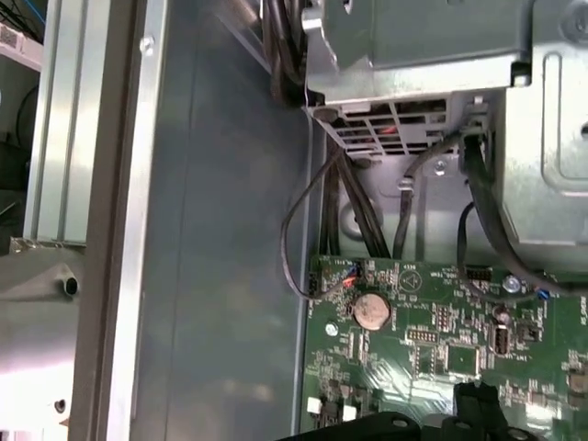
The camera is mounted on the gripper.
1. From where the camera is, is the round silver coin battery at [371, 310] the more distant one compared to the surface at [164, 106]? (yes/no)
yes
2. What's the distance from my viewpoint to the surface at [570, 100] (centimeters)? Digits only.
11
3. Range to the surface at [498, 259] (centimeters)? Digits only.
19
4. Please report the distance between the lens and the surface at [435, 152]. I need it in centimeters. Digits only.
18
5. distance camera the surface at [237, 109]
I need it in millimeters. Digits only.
140
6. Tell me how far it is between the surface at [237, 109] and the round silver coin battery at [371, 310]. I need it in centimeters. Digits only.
12
